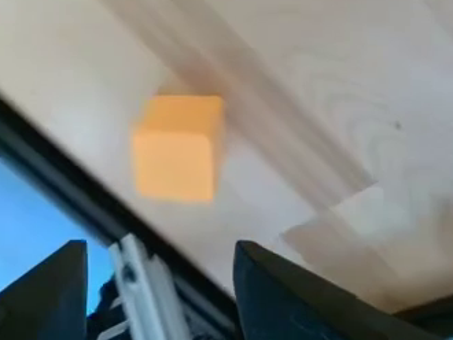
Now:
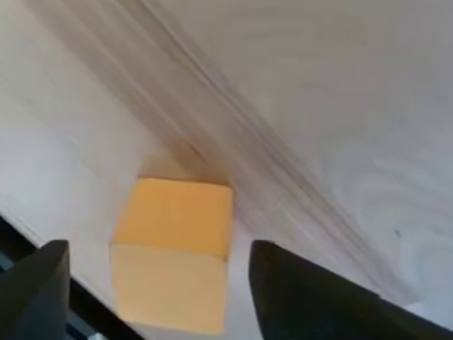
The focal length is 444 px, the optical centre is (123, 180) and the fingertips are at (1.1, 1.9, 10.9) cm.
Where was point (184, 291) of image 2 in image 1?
[184, 165]
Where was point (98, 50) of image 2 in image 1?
out of view
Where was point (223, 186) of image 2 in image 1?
[216, 96]
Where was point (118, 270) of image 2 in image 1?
[135, 153]
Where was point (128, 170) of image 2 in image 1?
[146, 91]
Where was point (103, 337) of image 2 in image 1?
[134, 237]
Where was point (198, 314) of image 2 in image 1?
[192, 186]
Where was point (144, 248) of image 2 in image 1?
[153, 133]
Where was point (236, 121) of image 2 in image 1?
[223, 44]
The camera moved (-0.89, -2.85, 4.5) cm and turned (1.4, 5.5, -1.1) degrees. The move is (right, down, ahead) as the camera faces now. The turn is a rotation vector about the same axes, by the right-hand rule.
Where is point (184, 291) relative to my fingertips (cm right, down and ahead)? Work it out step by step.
In image 1: (184, 165)
Lens distortion: small
Without the rotation = (184, 165) rotated by (-1.4, -5.5, 1.1) degrees = (141, 177)
Parallax in y = 177 - 291 = -114 px
Pixels from centre = 177 - 180 = -3 px
Depth = (focal length × move down - pixels from centre × move ahead) / parallax = (444 × (-2.85) - (-3) × 4.5) / (-114) = (-1265.4 - (-13.5)) / (-114) = -1251.9 / (-114) = 11.0 cm
Right of the camera = (x - centre x) × depth / focal length = (184 - 123) × 11.0 / 444 = 1.5 cm
Down from the camera = (y - centre y) × depth / focal length = (291 - 180) × 11.0 / 444 = 2.8 cm
Offset = (right, down, depth) - fingertips = (1.5, 2.8, 11.0) - (1.1, 1.9, 10.9) = (0.4, 0.9, 0.1) cm
Between the fingers? yes
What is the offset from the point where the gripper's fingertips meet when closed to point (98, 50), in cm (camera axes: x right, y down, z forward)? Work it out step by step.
In image 1: out of view, so can't triangulate
Depth by eye ≈ 11.7 cm
Right of the camera = (x - centre x) × depth / focal length = (98 - 123) × 11.7 / 444 = -0.7 cm
Down from the camera = (y - centre y) × depth / focal length = (50 - 180) × 11.7 / 444 = -3.4 cm
Offset = (right, down, depth) - fingertips = (-0.7, -3.4, 11.7) - (1.1, 1.9, 10.9) = (-1.8, -5.3, 0.8) cm
Between the fingers? no
